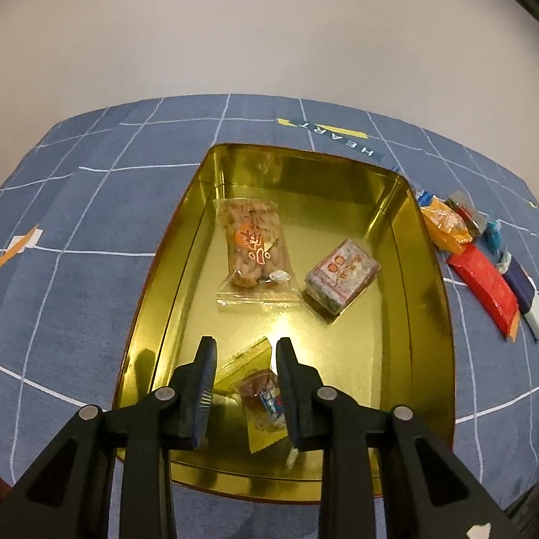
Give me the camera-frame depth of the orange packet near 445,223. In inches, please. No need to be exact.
around 8 inches
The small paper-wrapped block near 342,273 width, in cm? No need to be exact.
around 3 centimeters
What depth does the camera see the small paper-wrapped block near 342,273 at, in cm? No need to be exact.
around 16 centimeters
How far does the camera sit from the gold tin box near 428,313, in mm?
around 143 millimeters
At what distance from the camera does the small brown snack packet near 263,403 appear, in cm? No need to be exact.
around 12 centimeters
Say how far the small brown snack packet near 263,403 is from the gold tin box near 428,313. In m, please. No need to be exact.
around 0.12 meters
